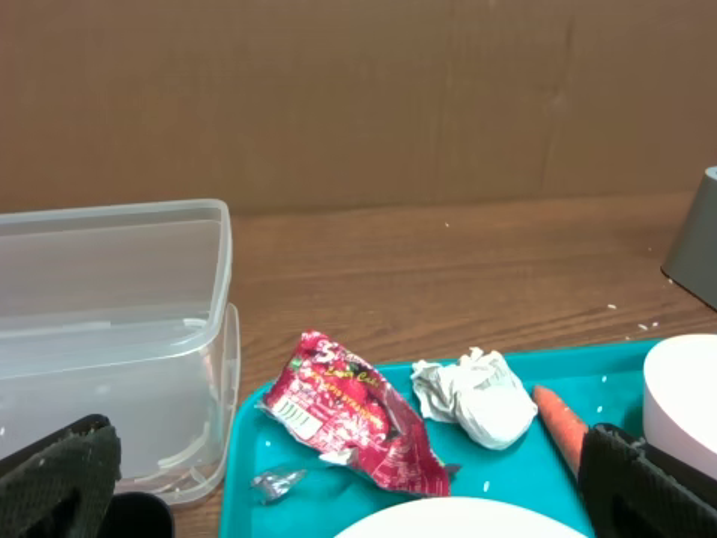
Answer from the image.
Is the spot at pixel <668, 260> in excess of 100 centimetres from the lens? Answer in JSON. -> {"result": false}
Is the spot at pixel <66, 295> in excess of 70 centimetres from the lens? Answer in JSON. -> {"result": false}
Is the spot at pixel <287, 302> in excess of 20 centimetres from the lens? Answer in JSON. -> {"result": true}
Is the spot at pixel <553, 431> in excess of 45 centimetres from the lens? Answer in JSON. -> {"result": false}
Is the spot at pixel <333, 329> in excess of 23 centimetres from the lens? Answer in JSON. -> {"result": true}
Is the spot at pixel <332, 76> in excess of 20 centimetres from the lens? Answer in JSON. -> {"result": true}
